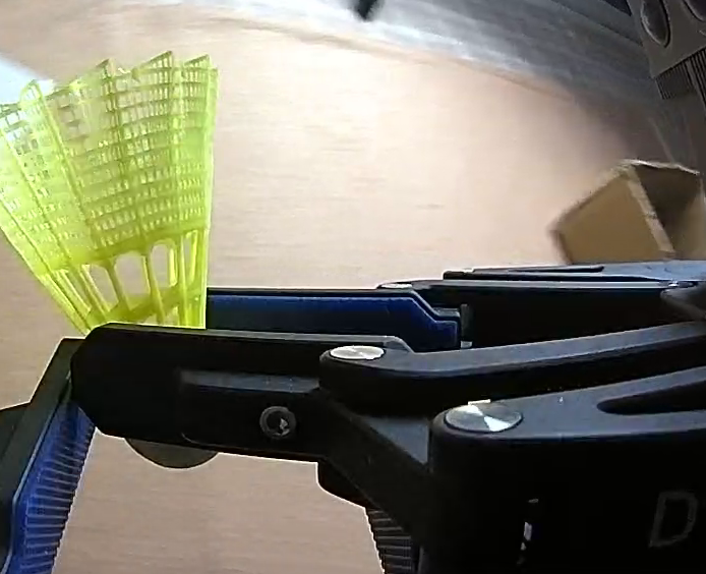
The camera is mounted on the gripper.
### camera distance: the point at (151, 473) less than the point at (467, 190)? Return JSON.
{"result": true}

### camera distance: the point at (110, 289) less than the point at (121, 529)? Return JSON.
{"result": true}

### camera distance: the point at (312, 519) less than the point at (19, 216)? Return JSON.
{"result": false}

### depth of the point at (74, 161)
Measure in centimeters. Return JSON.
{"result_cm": 11.1}

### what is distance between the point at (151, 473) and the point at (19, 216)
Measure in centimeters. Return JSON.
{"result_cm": 9.7}

